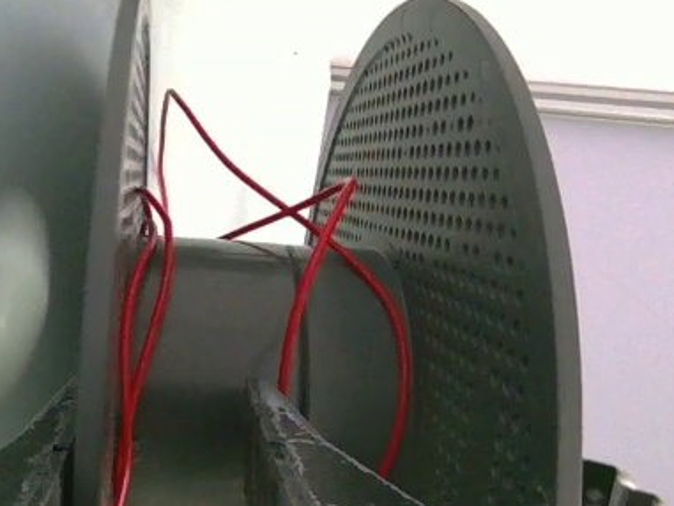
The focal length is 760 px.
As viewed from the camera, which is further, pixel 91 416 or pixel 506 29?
pixel 506 29

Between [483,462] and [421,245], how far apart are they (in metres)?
0.056

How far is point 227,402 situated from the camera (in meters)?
0.170

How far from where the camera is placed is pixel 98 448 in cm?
10.2

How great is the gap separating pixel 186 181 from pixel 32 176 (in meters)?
0.149

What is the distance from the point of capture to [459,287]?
0.170 metres

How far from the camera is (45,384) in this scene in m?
0.210

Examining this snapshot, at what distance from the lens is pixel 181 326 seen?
171 millimetres

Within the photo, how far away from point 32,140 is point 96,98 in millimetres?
44

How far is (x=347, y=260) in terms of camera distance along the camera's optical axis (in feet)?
0.642

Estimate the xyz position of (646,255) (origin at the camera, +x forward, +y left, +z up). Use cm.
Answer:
(92.3, -33.2, -0.5)

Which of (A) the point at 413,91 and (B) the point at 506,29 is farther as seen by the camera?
(B) the point at 506,29

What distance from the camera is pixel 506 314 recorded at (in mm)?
152

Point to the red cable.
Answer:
(163, 292)

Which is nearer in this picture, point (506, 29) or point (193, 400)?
point (193, 400)

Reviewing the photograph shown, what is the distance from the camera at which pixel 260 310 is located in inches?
7.06

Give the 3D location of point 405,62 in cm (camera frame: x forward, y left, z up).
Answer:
(20.6, -1.6, 4.8)

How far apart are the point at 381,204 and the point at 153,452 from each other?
92 mm
